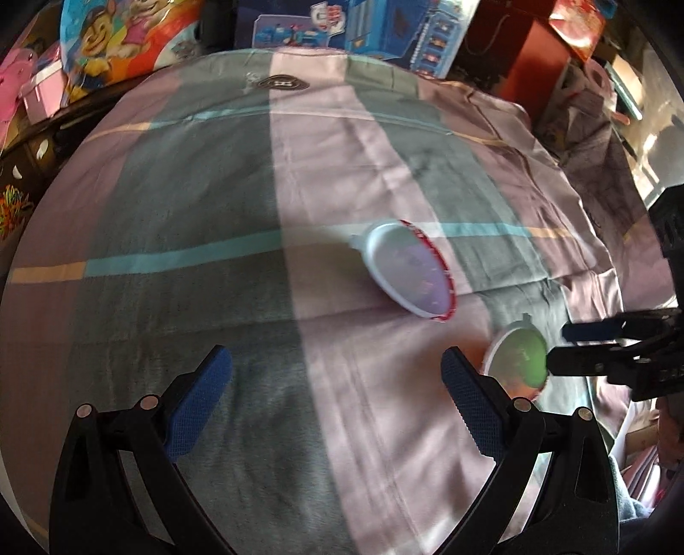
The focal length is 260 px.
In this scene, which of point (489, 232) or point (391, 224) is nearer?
point (391, 224)

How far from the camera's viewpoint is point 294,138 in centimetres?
23.6

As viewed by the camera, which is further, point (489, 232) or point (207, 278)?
point (489, 232)

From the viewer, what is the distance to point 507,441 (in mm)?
52

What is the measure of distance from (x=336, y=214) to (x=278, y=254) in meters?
0.055

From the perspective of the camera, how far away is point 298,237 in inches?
6.79

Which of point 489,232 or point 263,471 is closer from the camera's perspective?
point 263,471

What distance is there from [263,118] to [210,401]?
0.284 metres

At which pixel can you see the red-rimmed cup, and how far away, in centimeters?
(408, 271), 16.9 centimeters

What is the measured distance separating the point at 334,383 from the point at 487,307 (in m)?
0.128

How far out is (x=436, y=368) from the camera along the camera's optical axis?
0.143 m

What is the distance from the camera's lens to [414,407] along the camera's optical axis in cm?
12.9

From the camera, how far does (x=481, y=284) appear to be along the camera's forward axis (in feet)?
0.612

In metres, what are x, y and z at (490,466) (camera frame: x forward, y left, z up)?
(0.112, -0.100, -0.121)

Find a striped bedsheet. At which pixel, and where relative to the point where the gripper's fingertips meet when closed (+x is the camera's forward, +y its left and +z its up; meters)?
(180,205), offset (0.040, 0.117, 0.090)

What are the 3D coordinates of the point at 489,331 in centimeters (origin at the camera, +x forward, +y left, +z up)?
(16.3, -11.2, -3.9)

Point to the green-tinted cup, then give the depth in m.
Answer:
(520, 361), 0.147 m

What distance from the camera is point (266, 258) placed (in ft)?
0.523

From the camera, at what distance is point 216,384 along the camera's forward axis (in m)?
0.091

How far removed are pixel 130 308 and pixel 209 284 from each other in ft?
0.185
